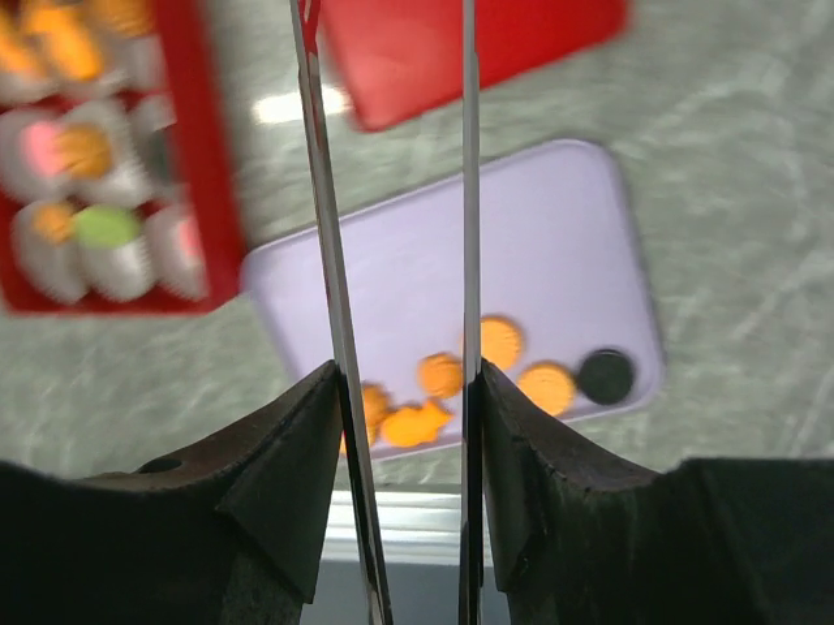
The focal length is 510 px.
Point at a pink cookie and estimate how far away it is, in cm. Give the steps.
Position in the image: (39, 136)
Edges: (39, 122), (42, 176)
Size in the image = √((42 - 39)² + (176 - 122)²) = 54 px
Physical size ≈ 4.6 cm
Depth = focal length · physical size / size in the image = 510 · 4.6 / 54 = 43.4 cm
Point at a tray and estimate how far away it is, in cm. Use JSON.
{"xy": [560, 259], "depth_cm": 39.2}
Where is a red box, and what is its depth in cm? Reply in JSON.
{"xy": [201, 150], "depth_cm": 37.5}
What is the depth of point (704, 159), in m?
0.35
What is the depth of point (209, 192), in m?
0.39
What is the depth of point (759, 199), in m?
0.36
